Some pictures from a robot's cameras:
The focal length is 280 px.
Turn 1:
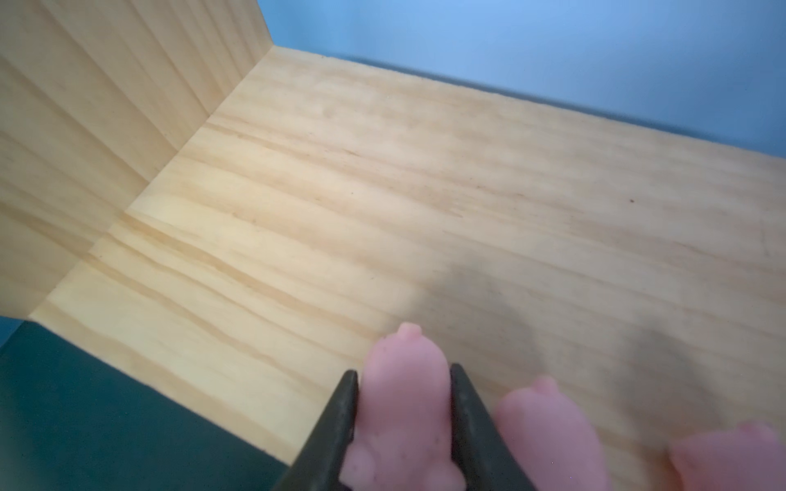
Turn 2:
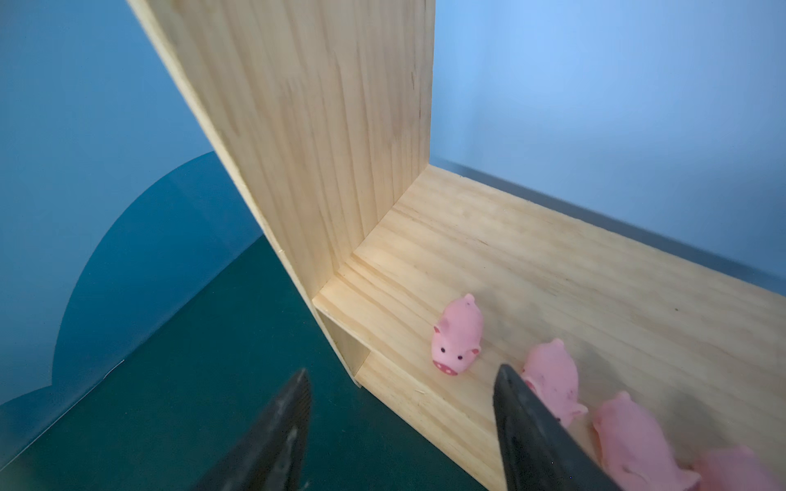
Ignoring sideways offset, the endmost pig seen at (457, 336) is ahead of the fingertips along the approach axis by 6.9 cm.
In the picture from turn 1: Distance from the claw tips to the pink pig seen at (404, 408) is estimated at 2.2 cm.
